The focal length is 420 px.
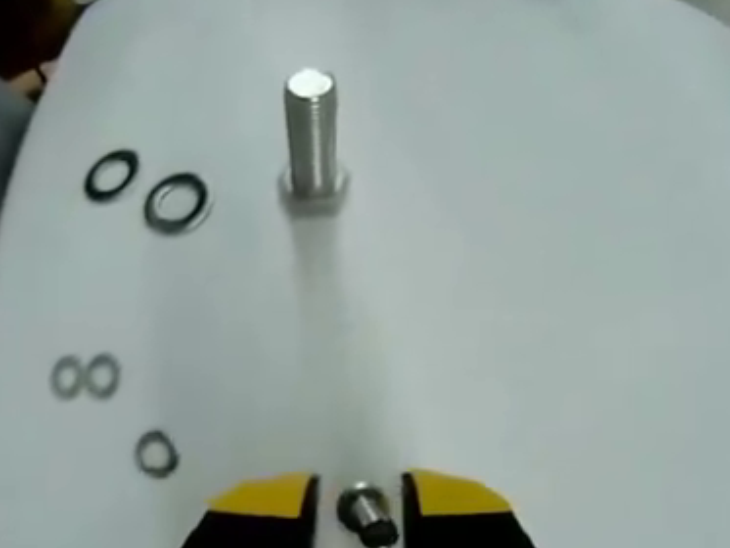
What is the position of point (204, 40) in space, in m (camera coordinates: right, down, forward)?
(-0.112, -0.170, 0.249)

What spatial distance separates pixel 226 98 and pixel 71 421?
192mm

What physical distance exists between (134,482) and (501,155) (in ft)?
0.784

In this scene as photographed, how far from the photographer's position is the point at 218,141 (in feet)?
0.674

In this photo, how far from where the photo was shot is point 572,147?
0.226m

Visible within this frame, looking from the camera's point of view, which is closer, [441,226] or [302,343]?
[302,343]

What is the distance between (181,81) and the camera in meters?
0.228

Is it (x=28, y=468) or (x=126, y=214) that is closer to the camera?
(x=28, y=468)

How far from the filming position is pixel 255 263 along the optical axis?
17.7 centimetres

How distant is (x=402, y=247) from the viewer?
0.185 m

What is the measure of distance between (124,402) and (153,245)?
74 millimetres

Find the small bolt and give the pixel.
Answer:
(368,513)

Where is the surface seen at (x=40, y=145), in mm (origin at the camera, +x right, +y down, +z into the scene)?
(-212, -89, 203)

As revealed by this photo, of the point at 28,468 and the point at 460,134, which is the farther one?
the point at 460,134

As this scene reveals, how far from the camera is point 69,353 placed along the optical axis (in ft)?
0.496

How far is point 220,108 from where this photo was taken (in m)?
0.217

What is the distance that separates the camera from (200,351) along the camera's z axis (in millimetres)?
158

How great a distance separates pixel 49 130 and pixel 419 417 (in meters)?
0.285
